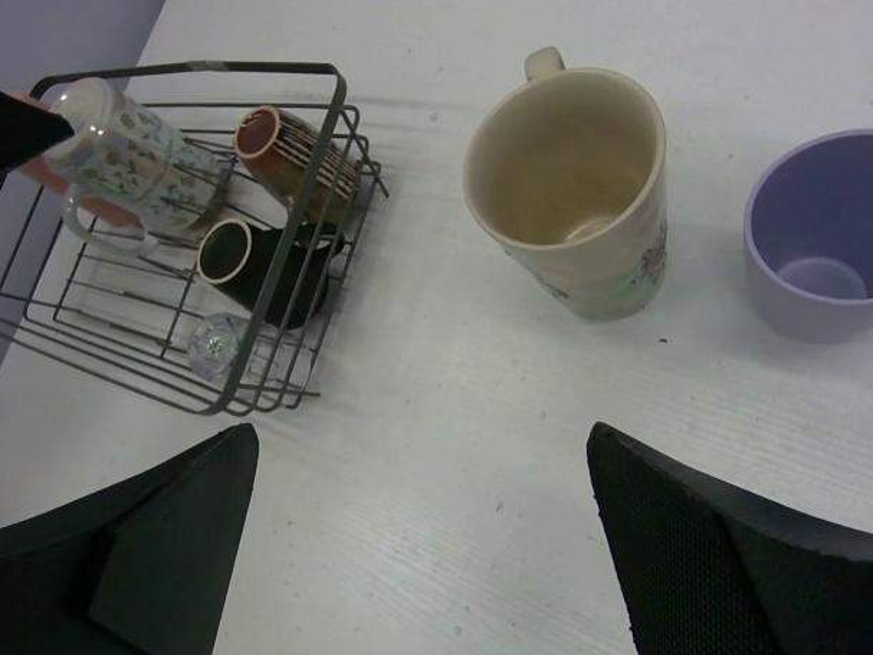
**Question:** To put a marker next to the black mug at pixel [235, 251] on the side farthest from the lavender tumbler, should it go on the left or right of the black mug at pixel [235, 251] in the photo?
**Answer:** Left

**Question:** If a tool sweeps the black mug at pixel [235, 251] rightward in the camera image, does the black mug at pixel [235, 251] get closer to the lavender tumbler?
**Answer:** Yes

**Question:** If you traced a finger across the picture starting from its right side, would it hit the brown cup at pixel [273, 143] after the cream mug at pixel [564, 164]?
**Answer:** Yes

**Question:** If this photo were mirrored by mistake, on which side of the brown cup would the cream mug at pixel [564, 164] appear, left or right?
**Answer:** Left

